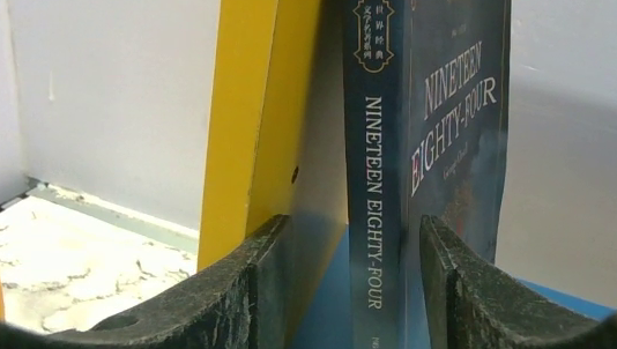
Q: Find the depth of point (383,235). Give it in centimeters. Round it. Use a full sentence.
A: Seen from the camera, point (383,235) lies at a depth of 14cm.
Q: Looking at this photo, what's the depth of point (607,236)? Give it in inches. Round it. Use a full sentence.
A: The z-distance from the camera to point (607,236) is 16in.
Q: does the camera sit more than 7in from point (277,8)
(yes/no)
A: No
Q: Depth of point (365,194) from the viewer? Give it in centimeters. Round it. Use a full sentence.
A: The range from the camera to point (365,194) is 13cm.
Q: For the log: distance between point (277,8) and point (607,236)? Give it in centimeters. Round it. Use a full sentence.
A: Going straight from point (277,8) to point (607,236) covers 40cm.
